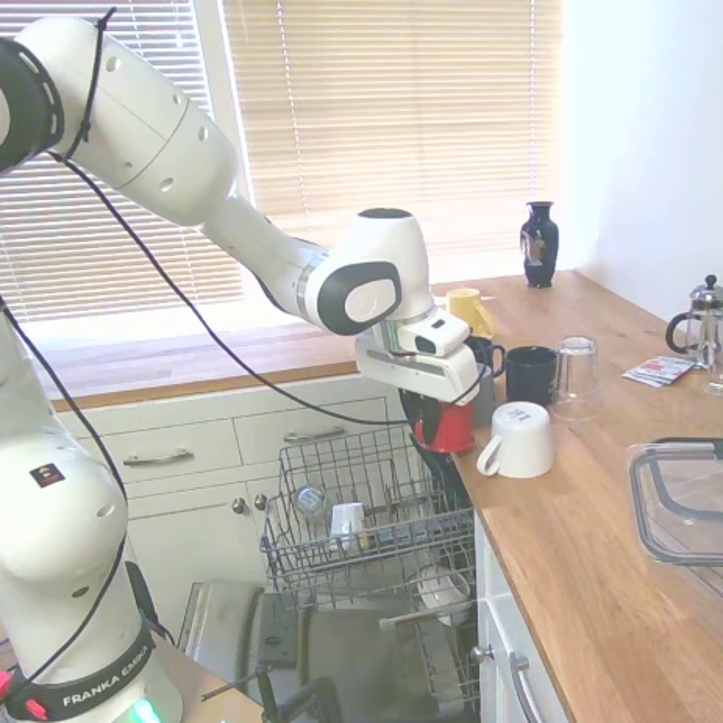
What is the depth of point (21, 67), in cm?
42.1
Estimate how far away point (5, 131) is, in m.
0.414
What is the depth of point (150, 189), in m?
0.544
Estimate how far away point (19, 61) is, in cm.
42.3
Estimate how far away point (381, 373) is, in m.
0.889
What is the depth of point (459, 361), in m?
0.790
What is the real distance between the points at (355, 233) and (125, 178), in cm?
25.9
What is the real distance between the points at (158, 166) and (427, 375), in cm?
41.5
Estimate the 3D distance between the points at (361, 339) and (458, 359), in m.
0.167
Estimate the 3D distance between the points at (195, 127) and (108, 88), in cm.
7.1
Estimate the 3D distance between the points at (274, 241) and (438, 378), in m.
0.270
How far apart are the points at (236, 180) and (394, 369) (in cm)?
35.1
